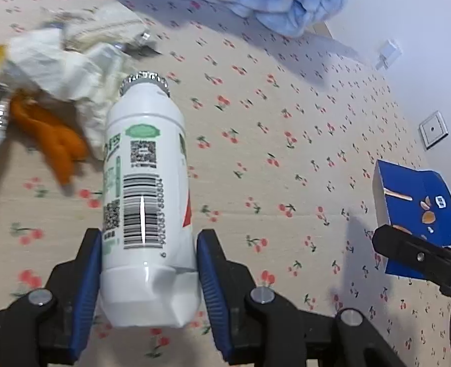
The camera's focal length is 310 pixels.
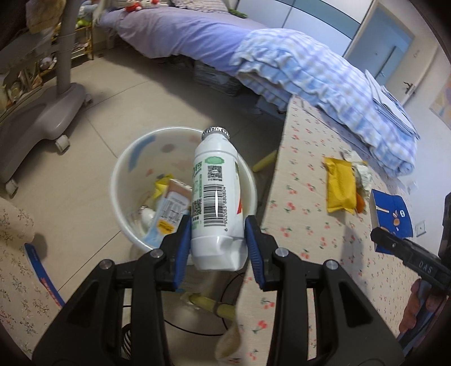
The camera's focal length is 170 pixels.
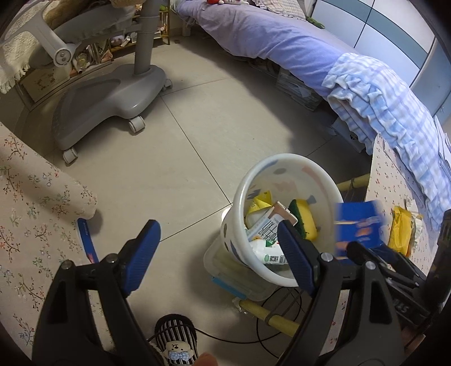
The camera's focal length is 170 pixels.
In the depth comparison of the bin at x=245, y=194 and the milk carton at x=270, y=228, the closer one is the bin.
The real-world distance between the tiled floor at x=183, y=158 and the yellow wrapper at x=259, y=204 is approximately 13.9 inches.
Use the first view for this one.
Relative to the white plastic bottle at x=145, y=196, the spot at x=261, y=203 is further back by 5.2 inches.
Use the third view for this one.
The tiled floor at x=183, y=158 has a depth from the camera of 22.9 inches.
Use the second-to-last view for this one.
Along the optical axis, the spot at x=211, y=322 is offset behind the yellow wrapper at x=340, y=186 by 3.9 inches.
